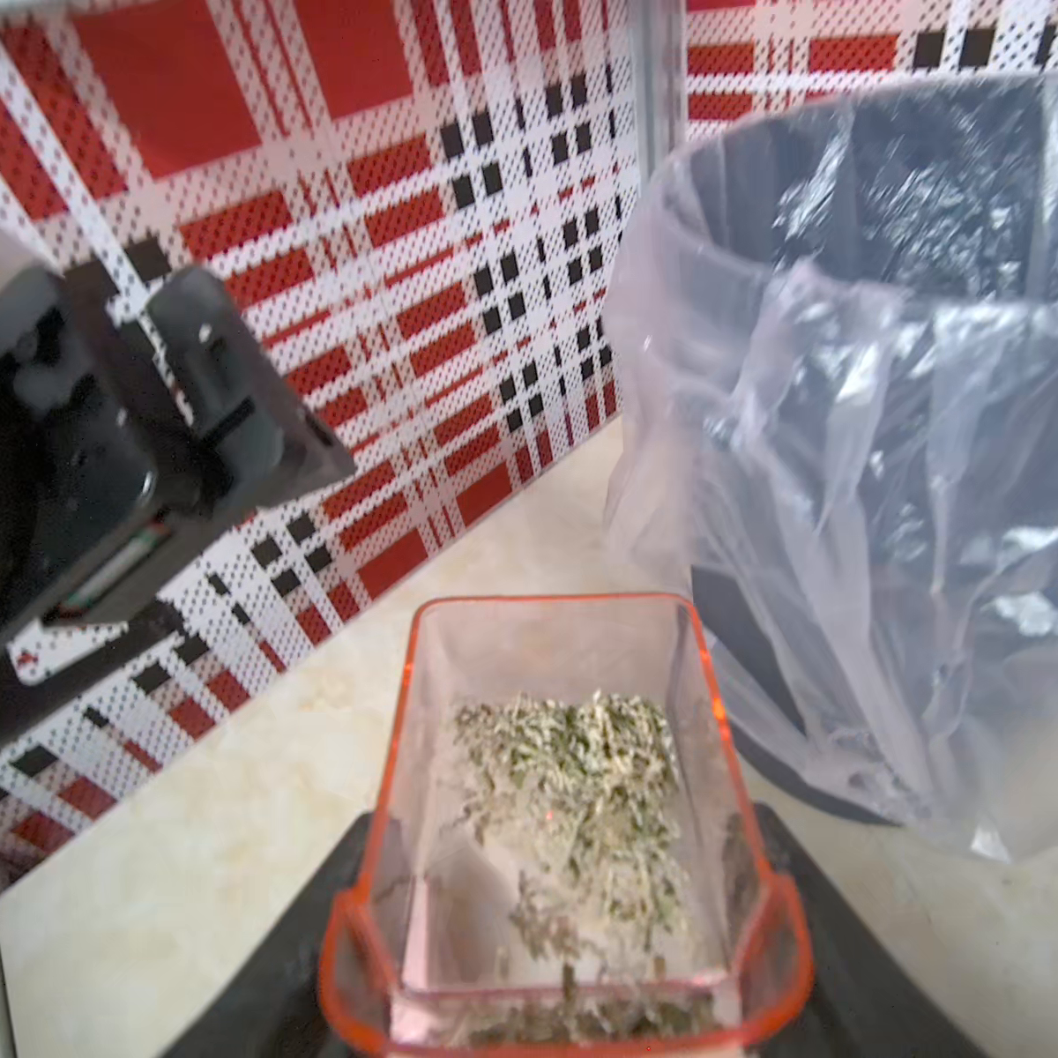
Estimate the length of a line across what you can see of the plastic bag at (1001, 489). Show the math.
Real size ≈ 31.5 cm
Edges: (1001, 74), (1001, 860)
Size in pixels = 860 - 74 = 786 px
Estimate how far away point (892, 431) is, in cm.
15.1
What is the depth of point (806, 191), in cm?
29.5
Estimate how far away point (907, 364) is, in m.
0.143
